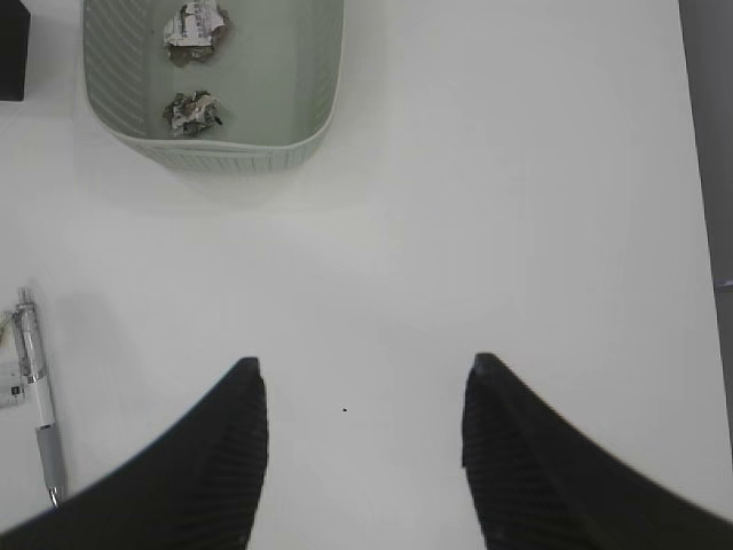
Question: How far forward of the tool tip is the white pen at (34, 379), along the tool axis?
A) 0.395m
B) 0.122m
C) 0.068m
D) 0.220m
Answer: D) 0.220m

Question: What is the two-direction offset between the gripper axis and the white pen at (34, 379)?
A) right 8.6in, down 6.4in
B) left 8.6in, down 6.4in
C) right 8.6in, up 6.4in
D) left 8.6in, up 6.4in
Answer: B) left 8.6in, down 6.4in

